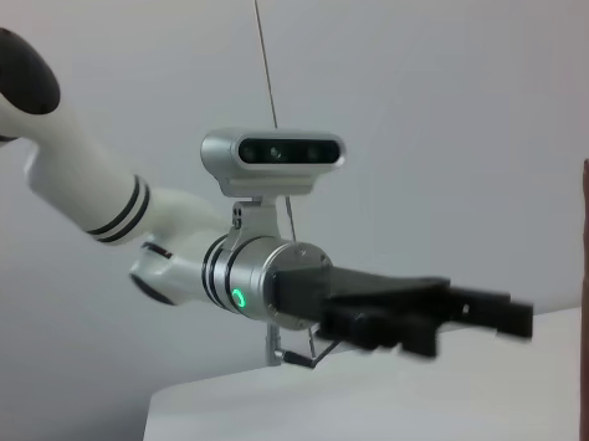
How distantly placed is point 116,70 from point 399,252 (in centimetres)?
38.3

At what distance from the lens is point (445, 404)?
0.67m

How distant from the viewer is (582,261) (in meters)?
0.92

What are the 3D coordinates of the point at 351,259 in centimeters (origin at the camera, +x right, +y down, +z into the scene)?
(6.6, 4.5, 88.1)

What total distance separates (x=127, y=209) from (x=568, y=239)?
1.898ft

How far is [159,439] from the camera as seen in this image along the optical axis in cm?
68.6

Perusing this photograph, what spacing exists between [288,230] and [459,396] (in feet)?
0.94

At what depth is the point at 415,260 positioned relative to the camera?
0.89 m

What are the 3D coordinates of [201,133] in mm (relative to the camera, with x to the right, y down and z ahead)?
(-104, -98, 848)

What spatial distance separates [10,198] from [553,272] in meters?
0.63

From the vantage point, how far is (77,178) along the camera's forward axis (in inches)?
20.50

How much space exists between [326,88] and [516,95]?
22.5cm

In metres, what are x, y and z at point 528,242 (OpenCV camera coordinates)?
(0.280, 0.027, 0.909)

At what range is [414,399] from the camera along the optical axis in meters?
0.69

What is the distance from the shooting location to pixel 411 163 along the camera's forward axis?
0.88m

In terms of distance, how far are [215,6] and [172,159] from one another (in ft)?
0.57

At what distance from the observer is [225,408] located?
2.431 feet

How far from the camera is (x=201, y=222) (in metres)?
0.59
